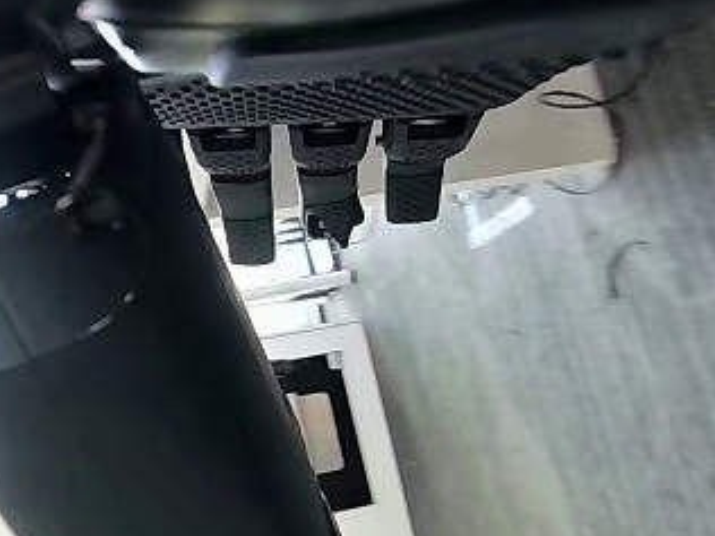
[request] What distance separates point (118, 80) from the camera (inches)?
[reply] Around 2.9 inches.
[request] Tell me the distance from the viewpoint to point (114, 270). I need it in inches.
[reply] 3.0 inches, roughly.
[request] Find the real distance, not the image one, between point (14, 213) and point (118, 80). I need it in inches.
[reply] My estimate is 0.7 inches.
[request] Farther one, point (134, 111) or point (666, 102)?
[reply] Point (666, 102) is further.
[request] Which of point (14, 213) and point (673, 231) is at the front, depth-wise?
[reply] I'd say point (14, 213).
